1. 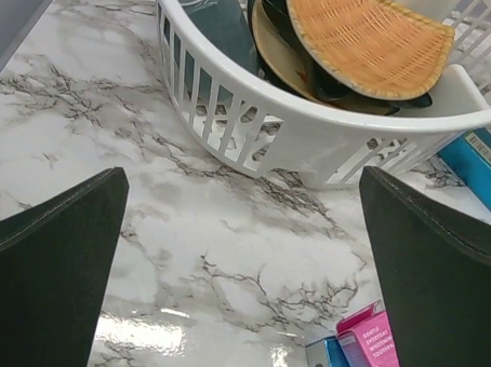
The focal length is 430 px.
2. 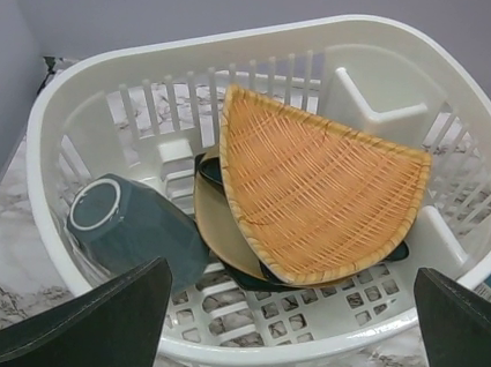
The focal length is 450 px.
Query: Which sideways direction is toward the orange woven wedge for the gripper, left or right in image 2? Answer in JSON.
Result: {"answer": "right"}
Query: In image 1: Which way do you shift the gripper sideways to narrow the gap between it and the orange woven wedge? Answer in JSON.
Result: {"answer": "right"}
